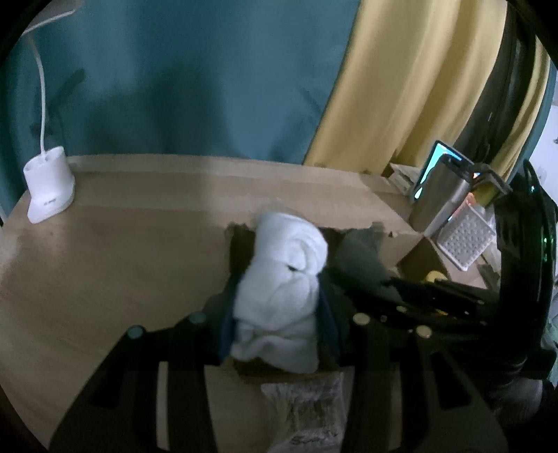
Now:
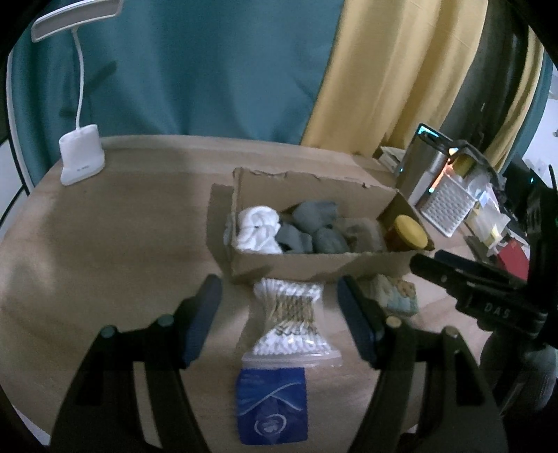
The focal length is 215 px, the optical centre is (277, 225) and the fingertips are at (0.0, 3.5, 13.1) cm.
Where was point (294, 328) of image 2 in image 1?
[313, 435]
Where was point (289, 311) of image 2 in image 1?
[306, 418]
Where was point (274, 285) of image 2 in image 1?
[288, 391]
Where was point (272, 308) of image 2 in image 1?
[286, 415]
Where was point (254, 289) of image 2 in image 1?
[262, 389]
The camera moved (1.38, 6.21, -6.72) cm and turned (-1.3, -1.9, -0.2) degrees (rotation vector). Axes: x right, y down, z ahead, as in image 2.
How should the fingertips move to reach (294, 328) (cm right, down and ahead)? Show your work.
Match in image 1: (313, 435)
Lens distortion: too large to triangulate
Estimated depth ≈ 16.5 cm
Right of the camera ≈ 1.5 cm
Down from the camera ≈ 8.7 cm
Offset = (right, down, depth) - fingertips = (1.5, 8.7, 16.5) - (0.0, 3.5, 13.1) = (1.5, 5.2, 3.4) cm
If I closed now, would that point be between the fingertips? no
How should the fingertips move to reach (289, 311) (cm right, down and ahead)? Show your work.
Match in image 1: (306, 418)
Lens distortion: too large to triangulate
Estimated depth ≈ 17.6 cm
Right of the camera ≈ 1.1 cm
Down from the camera ≈ 7.5 cm
Offset = (right, down, depth) - fingertips = (1.1, 7.5, 17.6) - (0.0, 3.5, 13.1) = (1.1, 4.0, 4.5) cm
If I closed now, would that point be between the fingertips? no
